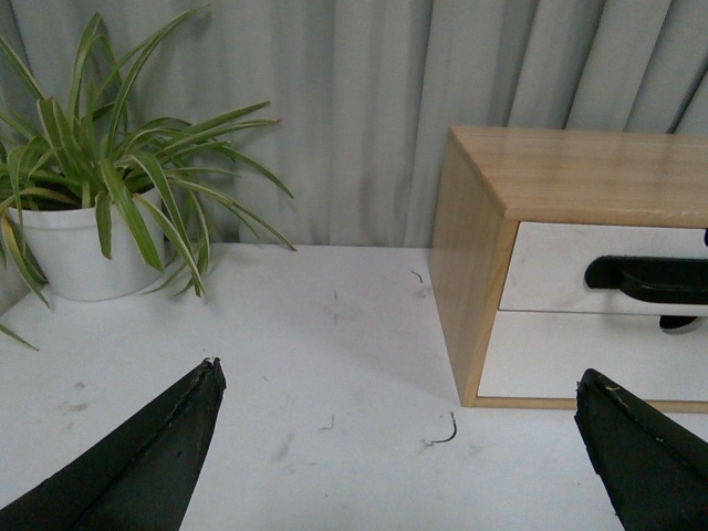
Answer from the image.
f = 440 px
[request] Would the white pot near (77, 248) be more than 0.75 m from the camera in this shot? Return a boolean.
[reply] False
[request] Give me the depth of the point at (626, 467). In m, please. Roughly is fine.
[reply] Seen from the camera, the point at (626, 467) lies at a depth of 0.08 m.
[request] What distance separates the white pot near (77, 248) from the point at (499, 347), in m? Roughly is fine.
[reply] The estimated distance from the point at (499, 347) to the white pot near (77, 248) is 0.47 m.
[request] What is the distance between the camera and the point at (517, 24), in m? Roughly is fine.
[reply] In this image, the depth of the point at (517, 24) is roughly 0.53 m.
